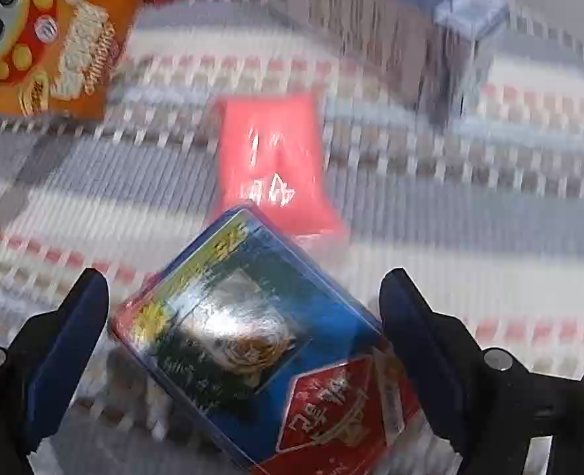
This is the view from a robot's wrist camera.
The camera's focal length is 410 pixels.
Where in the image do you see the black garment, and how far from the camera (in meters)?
No black garment in this image.

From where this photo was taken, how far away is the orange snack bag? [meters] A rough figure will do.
~0.12 m.

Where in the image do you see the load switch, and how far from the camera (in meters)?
Not in the image.

